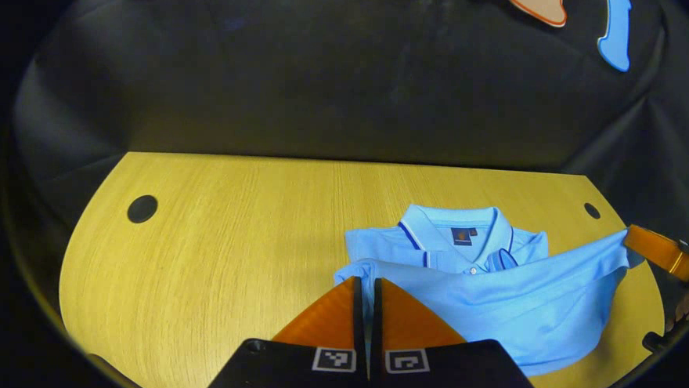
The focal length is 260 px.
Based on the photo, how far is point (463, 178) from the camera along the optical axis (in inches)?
14.51

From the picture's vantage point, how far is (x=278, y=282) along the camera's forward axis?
0.226 m

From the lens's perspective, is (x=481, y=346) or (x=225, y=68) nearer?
(x=481, y=346)

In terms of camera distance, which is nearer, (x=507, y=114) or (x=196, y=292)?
(x=196, y=292)

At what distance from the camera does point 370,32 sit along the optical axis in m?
0.208

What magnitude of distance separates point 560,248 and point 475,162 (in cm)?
21.8

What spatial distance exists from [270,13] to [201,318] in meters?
0.341

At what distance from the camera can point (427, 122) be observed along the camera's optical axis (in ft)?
1.014

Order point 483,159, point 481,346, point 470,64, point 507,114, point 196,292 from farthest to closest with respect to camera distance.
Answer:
point 483,159, point 507,114, point 470,64, point 196,292, point 481,346

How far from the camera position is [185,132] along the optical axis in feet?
0.939

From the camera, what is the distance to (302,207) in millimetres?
300

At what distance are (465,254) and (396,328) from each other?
214mm

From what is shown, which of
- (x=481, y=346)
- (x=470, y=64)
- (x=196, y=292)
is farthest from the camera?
(x=470, y=64)

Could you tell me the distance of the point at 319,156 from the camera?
351 mm

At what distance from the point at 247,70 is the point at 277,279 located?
25.0cm

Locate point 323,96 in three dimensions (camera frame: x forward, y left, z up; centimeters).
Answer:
(26.9, 2.6, 12.6)

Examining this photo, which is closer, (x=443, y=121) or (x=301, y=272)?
(x=301, y=272)

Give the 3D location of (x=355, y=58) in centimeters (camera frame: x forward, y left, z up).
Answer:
(23.2, -0.8, 16.4)

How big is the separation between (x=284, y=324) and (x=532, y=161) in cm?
50.5

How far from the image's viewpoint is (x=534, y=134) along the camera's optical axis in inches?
12.88

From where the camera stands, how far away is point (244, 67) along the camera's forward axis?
22.7 cm

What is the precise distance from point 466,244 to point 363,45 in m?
0.286

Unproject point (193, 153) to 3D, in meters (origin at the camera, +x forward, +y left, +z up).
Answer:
(0.349, 0.246, 0.069)
